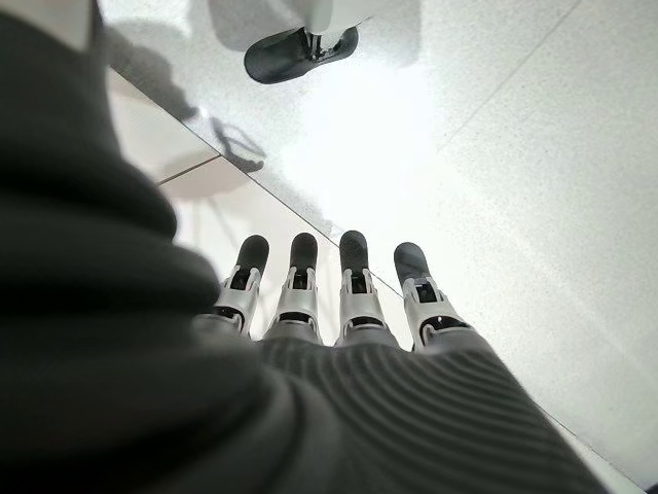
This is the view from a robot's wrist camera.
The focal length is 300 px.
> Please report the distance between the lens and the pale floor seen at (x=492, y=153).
~0.555 m
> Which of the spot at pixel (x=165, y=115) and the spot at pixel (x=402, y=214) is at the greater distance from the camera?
The spot at pixel (x=402, y=214)
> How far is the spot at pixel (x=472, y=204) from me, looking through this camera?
~0.589 m
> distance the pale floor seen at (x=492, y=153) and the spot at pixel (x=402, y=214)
~0.188 m
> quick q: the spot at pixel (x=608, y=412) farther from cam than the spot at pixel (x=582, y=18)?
Yes
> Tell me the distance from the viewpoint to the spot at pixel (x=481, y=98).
~0.519 m
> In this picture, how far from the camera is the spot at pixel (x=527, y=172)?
~0.569 m
